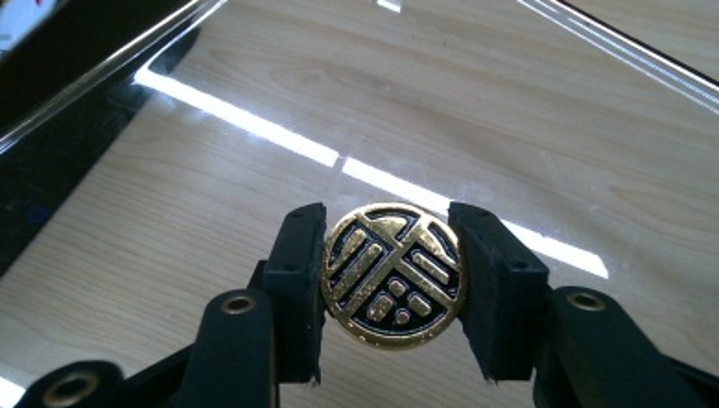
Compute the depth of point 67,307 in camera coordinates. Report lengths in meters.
0.165 meters
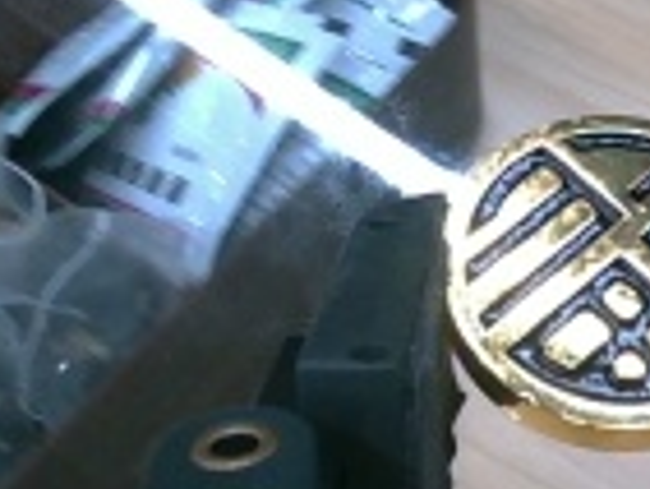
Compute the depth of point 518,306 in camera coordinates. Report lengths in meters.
0.090 meters
